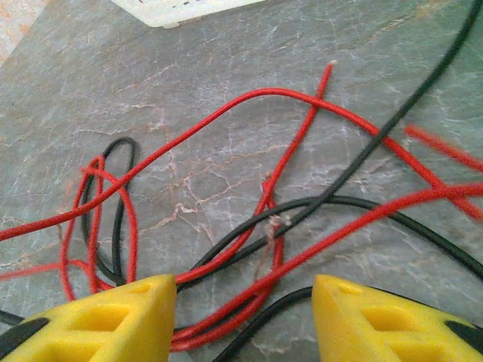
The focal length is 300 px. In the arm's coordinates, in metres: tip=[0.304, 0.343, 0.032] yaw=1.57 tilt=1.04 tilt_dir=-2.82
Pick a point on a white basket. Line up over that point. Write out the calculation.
White basket: at (155, 13)
Spot straight below the gripper: (268, 296)
Error right in the image ≈ -0.072 m
Error up in the image ≈ 0.194 m
Image right, in the arm's axes = (cos(yaw), sin(yaw)) = (cos(1.57), sin(1.57)) = (0.001, 1.000)
Image up, in the arm's axes = (-sin(yaw), cos(yaw)) = (-1.000, 0.001)
Move = error right × image right + error up × image up = -0.072 × (0.001, 1.000) + 0.194 × (-1.000, 0.001) = (-0.194, -0.072) m
Goal = tip + move = (0.304, 0.343) + (-0.194, -0.072) = (0.110, 0.271) m
Distance to move = √((-0.194)² + (-0.072)²) = 0.207 m
Lined up before the move (within 0.02 m)? 0.207 ≥ 0.02, so no
